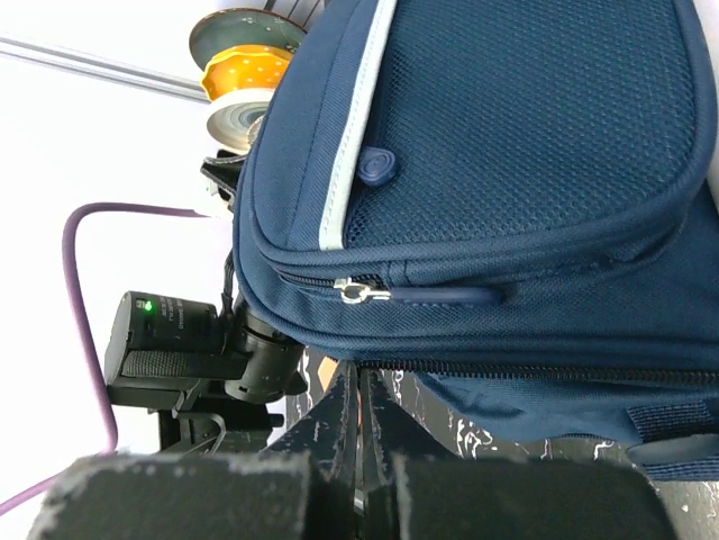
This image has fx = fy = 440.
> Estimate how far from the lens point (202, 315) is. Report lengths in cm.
28.6 centimeters, roughly.
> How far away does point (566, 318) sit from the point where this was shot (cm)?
It's roughly 13.0 centimeters from the lens.
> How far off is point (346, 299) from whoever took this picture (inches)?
I'd estimate 5.6 inches.
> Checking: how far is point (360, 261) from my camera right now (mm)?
The depth is 136 millimeters.
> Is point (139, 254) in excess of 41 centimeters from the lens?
yes
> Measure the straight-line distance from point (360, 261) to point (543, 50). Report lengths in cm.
8.6 centimeters
